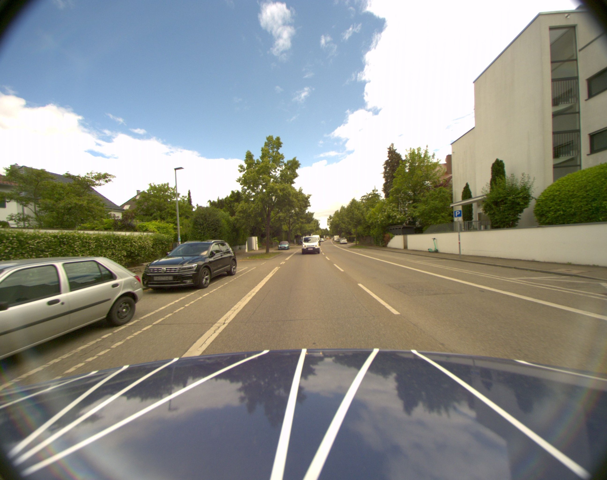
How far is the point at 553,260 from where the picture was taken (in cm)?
923

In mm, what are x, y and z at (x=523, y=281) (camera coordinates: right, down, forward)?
(7742, 1364, 7533)

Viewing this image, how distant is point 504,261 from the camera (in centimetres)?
1131

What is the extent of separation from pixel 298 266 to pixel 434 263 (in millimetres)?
8456

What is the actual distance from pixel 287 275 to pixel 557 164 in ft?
52.8

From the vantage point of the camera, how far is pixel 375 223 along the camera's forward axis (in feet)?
99.2

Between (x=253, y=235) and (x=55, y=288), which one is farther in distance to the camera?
(x=253, y=235)

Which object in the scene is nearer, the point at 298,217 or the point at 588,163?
the point at 588,163

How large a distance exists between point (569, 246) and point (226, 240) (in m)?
21.4

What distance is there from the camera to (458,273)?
30.9 feet

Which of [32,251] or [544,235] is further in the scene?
[544,235]

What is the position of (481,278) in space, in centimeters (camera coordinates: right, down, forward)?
(682, 138, 822)

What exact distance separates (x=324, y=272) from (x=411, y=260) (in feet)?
25.3

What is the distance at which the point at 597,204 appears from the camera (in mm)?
8486

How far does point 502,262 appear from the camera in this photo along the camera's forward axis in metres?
11.1

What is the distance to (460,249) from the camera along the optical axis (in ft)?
48.9

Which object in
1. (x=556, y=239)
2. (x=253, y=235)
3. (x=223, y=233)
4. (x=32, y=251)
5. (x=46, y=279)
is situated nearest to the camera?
(x=46, y=279)

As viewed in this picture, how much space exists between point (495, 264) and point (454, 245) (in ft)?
16.1

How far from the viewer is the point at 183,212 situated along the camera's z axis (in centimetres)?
3676

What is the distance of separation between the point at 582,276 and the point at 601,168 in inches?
229

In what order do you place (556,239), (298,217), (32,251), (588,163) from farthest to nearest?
(298,217), (588,163), (556,239), (32,251)

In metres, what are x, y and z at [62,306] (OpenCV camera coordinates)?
(-3.59, 0.95, 3.15)

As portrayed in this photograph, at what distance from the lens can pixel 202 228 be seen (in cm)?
1700
